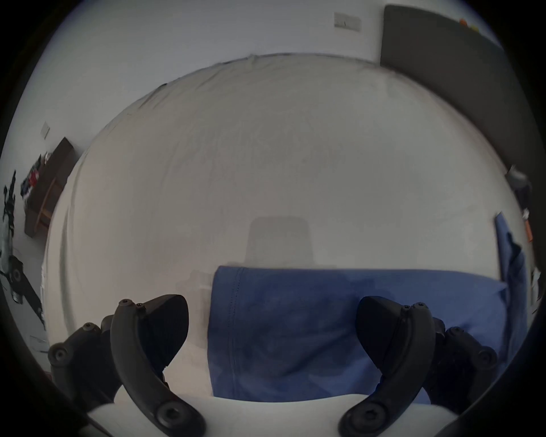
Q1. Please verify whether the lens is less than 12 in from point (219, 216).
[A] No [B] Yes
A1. B

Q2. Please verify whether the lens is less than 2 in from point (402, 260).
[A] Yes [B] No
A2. B

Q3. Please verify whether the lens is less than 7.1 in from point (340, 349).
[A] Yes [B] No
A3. A

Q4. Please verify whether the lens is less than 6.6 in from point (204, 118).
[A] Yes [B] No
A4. B

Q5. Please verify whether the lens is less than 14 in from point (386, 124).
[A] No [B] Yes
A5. B

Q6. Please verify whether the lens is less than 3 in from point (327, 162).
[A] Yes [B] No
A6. B

